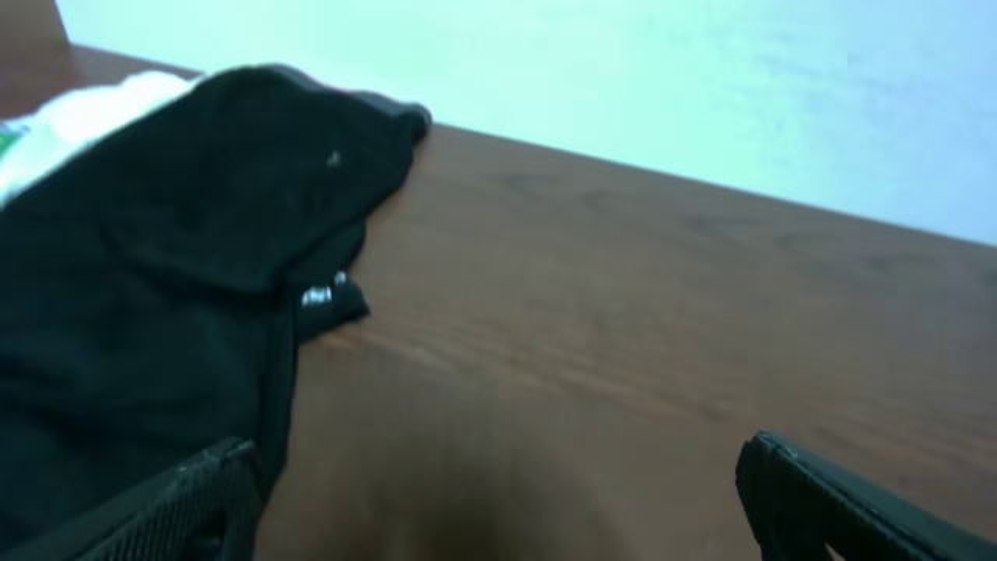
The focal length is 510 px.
Given the gripper's current pointing direction, how far ahead of the fingertips is the black garment located at (175, 240) in mm? Roughly is fine. Answer in JSON.
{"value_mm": 224}

how much do we shift the wrist sideways to center the fingers on the black garment located at (175, 240)
I need it in mm. Roughly is fine. Answer in JSON. Positive means left.
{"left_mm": 206}

